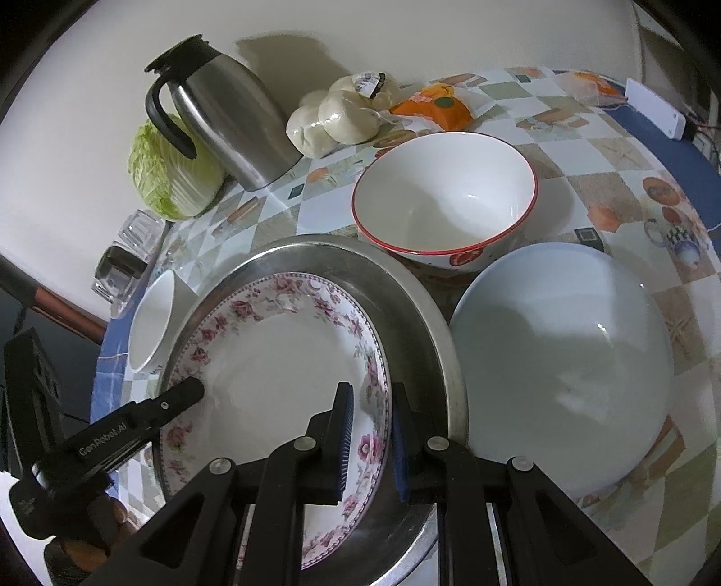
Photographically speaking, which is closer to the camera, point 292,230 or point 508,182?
point 508,182

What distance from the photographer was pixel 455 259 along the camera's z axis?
0.126 m

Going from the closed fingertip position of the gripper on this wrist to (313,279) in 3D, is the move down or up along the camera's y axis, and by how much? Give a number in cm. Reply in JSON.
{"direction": "up", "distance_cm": 5.8}

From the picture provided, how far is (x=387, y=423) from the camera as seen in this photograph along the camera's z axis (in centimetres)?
10.6

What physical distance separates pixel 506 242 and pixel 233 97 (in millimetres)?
367

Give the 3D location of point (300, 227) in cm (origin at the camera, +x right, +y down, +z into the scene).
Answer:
(-6.7, -9.3, 26.9)

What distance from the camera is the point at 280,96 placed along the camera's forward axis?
1.112 ft

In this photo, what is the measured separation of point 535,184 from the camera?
0.115m

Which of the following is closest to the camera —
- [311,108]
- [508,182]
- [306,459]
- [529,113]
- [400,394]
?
[306,459]

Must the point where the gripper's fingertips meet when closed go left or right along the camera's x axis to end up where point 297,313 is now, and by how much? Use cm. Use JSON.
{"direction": "left", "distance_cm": 4.6}

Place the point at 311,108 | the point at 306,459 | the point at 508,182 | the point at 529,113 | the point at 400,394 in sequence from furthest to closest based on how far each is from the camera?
the point at 311,108
the point at 529,113
the point at 508,182
the point at 400,394
the point at 306,459

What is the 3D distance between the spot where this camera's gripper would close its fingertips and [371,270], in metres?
0.062

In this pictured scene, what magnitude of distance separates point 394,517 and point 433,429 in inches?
1.65

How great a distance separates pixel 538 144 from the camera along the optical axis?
0.197m

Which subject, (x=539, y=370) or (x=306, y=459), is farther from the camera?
(x=539, y=370)

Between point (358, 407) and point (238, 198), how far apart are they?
399 millimetres

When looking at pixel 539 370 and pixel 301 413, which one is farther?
pixel 301 413

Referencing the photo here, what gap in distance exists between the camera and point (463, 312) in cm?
11.6

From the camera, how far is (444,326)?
4.30 inches

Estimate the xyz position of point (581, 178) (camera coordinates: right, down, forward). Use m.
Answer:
(0.191, -0.123, 0.165)

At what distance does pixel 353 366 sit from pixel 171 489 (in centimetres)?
16.3

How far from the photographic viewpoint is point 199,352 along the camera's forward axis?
187 mm

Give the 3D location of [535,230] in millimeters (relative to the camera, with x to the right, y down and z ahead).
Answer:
(125, -65, 169)

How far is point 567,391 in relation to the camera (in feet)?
0.378

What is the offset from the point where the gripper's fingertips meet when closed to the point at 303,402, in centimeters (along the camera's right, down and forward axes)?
(-3.8, 1.3, 2.7)

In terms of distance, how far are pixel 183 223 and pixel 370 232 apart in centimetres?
50.9

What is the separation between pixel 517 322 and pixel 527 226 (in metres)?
0.092
